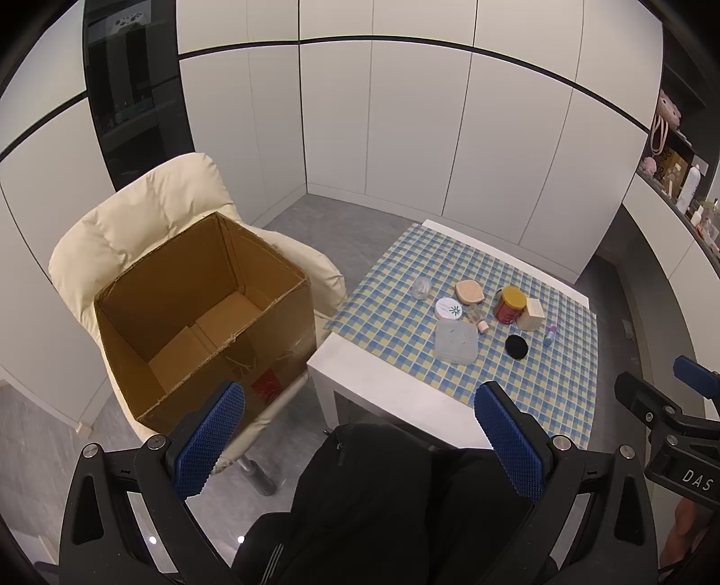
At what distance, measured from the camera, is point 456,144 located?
1.10 m

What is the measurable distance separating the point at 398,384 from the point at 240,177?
3.987 ft

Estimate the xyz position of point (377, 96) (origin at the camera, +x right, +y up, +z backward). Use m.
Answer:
(0.096, 1.026, -1.077)

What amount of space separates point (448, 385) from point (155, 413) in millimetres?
437

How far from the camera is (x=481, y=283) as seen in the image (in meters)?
0.60

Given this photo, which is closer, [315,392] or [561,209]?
[315,392]

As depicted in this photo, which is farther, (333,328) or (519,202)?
(519,202)

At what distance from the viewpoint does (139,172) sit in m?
0.66

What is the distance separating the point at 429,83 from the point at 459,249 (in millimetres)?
901

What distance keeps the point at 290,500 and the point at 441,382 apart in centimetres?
61.5

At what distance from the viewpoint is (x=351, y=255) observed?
52.43 inches

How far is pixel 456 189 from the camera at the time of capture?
1283 millimetres

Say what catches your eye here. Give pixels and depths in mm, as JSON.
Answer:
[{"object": "cream padded chair", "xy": [135, 221], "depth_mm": 469}, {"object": "open brown cardboard box", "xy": [203, 315], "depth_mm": 554}]

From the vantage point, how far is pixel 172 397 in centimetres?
24.2

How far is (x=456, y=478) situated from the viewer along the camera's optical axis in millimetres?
287

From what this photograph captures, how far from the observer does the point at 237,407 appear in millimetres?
100

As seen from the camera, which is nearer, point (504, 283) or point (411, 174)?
point (504, 283)

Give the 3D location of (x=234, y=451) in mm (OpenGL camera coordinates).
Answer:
(-219, -260, -404)
